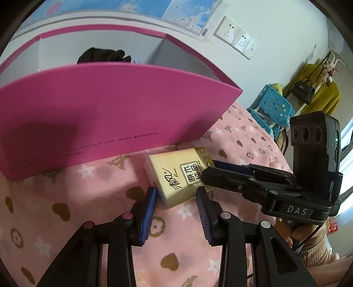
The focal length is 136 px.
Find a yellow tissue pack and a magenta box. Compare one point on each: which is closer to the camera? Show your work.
Yellow tissue pack: at (177, 174), depth ≈ 12.5 cm
Magenta box: at (99, 115), depth ≈ 8.6 cm
Depths: 8.6 < 12.5
Closer to the camera: magenta box
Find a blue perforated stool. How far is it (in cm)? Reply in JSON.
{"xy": [273, 108], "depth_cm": 65.8}
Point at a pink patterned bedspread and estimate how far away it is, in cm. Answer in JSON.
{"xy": [88, 199], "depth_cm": 10.5}
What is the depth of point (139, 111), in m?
0.106
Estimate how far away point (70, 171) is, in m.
0.110
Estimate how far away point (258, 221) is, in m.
0.168
